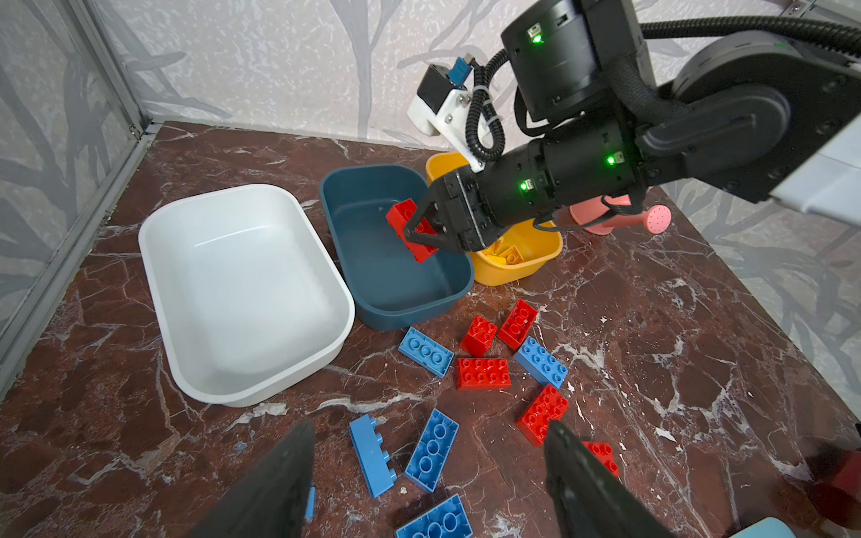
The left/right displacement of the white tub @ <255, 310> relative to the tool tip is 20.5 cm to the left.
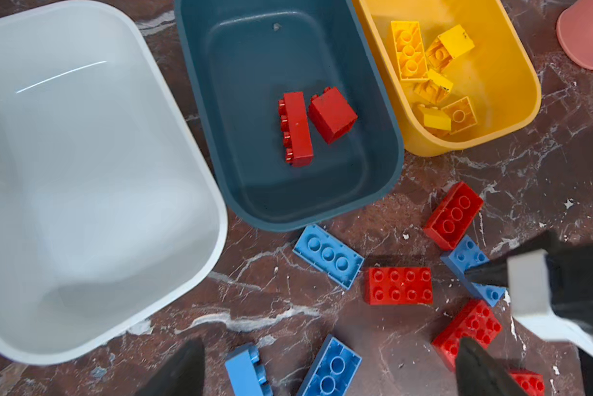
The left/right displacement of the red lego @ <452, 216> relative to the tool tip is 13.3 cm to the right.
